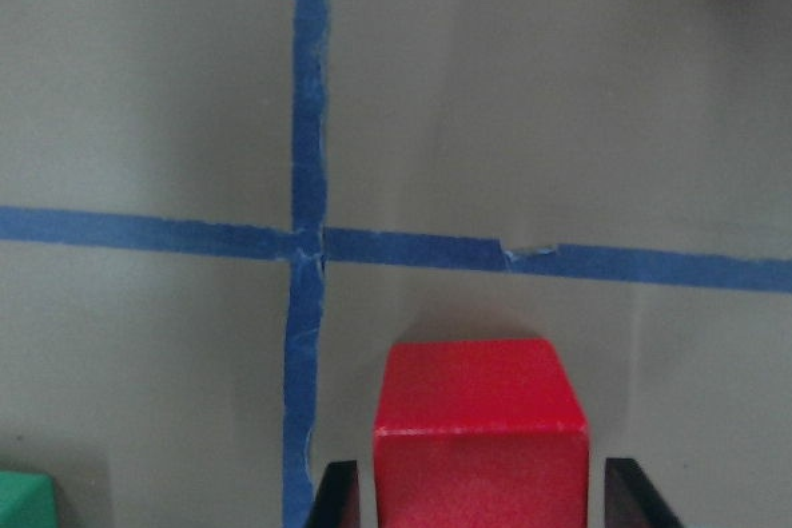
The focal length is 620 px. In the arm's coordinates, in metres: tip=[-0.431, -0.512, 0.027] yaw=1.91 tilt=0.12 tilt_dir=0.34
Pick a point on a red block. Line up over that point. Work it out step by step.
Red block: at (482, 427)
Going straight down, the gripper lands at: (479, 490)
Gap right in the picture: about -0.001 m
Gap up in the picture: about 0.027 m
Picture right, in the arm's axes = (cos(yaw), sin(yaw)) = (cos(1.91), sin(1.91)) = (-0.333, 0.943)
Picture up, in the arm's axes = (-sin(yaw), cos(yaw)) = (-0.943, -0.333)
Move = gap right * picture right + gap up * picture up = -0.001 * (-0.333, 0.943) + 0.027 * (-0.943, -0.333) = (-0.025, -0.010) m
Goal = tip + move = (-0.431, -0.512) + (-0.025, -0.010) = (-0.456, -0.522) m
Length of the move = sqrt((-0.025)^2 + (-0.010)^2) = 0.027 m
Lined up already (within 0.02 m)? 0.027 >= 0.02, so no
